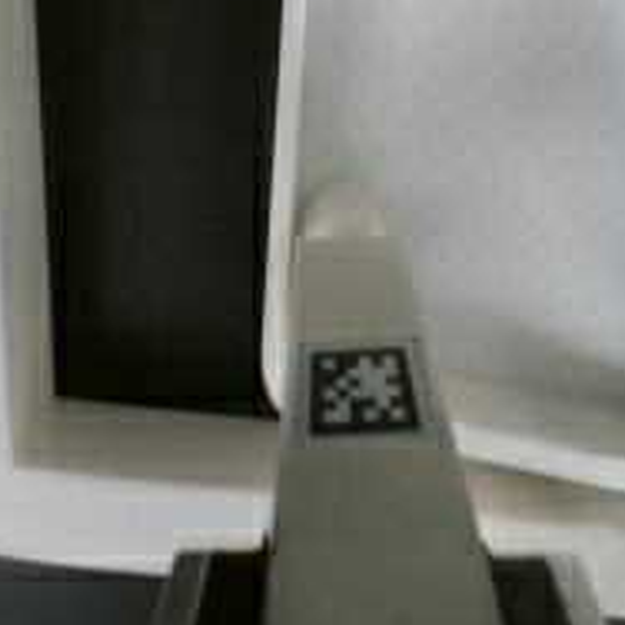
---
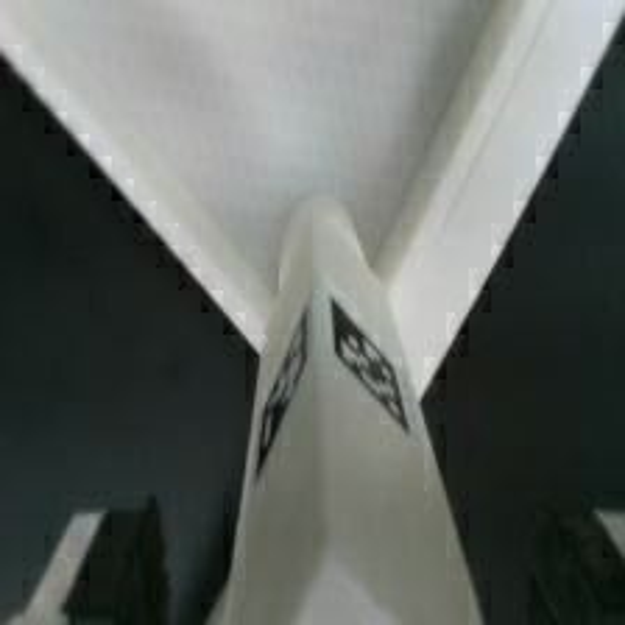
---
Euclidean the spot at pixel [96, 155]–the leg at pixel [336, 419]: 125 millimetres
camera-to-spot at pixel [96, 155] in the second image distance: 159 millimetres
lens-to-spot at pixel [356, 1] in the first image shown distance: 137 millimetres
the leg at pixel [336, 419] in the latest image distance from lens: 76 millimetres
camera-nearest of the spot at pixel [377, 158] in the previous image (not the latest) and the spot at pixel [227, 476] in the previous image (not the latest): the spot at pixel [377, 158] in the previous image (not the latest)
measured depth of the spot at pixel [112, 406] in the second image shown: 198 millimetres
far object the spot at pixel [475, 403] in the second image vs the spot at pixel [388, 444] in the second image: the spot at pixel [475, 403] in the second image
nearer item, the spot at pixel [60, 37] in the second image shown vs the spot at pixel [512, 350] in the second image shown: the spot at pixel [60, 37] in the second image shown
